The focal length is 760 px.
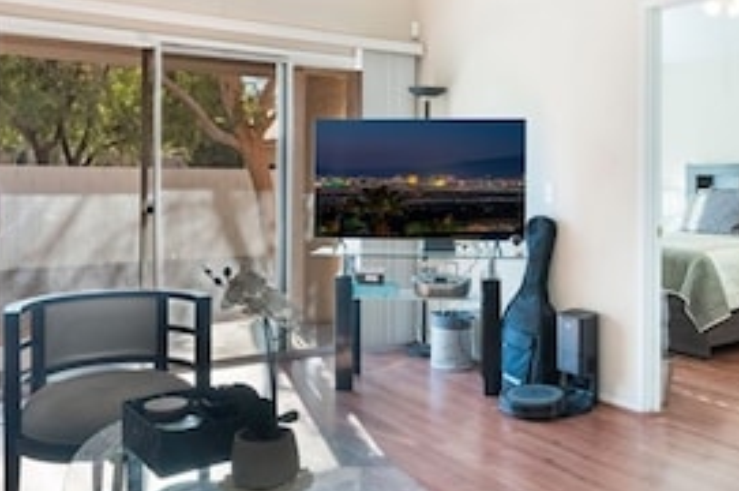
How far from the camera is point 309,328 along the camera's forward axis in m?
5.42

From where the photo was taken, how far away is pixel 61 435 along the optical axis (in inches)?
92.9

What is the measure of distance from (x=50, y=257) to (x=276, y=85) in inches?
69.8

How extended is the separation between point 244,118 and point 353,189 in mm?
980

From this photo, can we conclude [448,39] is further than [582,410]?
Yes

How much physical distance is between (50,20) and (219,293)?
6.28 feet

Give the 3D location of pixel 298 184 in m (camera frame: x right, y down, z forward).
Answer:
(-0.47, -0.43, 5.20)

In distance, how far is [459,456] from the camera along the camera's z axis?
3383 mm

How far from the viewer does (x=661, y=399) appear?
399 centimetres

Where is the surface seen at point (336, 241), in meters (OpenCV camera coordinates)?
(-0.19, -0.04, 4.84)

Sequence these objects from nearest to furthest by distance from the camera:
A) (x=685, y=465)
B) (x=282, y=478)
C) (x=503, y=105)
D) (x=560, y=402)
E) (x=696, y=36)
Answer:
(x=282, y=478) → (x=685, y=465) → (x=560, y=402) → (x=503, y=105) → (x=696, y=36)

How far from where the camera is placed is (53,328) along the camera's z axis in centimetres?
280

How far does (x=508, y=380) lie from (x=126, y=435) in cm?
277

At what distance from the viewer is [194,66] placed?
4.74 metres

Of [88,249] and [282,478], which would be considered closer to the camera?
[282,478]

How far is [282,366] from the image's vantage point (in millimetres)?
4846

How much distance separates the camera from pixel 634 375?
396 cm

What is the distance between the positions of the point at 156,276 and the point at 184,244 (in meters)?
0.28

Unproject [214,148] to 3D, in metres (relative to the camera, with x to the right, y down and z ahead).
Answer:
(-0.98, -0.63, 4.86)

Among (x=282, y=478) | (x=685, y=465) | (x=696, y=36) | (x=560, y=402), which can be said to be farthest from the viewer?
(x=696, y=36)

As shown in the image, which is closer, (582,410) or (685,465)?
(685,465)

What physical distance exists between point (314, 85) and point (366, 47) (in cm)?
45

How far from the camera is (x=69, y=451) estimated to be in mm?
2327
